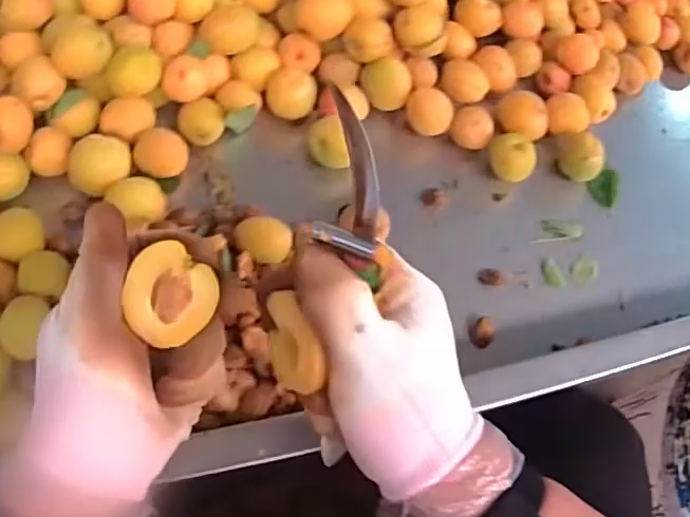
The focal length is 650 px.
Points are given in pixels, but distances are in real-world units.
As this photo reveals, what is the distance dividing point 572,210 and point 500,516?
14.38 inches

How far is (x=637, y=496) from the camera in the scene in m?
0.41

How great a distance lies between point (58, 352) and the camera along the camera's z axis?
0.25 meters

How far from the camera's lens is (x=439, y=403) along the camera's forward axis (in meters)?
0.28

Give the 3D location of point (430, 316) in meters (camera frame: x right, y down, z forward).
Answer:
(0.039, 0.026, 0.292)

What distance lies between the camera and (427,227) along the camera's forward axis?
20.82 inches

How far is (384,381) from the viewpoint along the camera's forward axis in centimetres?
26.9

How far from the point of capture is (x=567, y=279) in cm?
53.2

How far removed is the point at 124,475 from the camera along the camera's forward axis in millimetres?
268

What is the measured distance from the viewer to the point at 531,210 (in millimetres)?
561

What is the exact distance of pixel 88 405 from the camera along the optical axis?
25.4 cm

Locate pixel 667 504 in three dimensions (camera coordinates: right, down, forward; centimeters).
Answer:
(34.7, 24.0, 58.5)

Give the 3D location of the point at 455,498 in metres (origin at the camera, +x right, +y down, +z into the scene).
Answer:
(0.052, 0.105, 0.273)
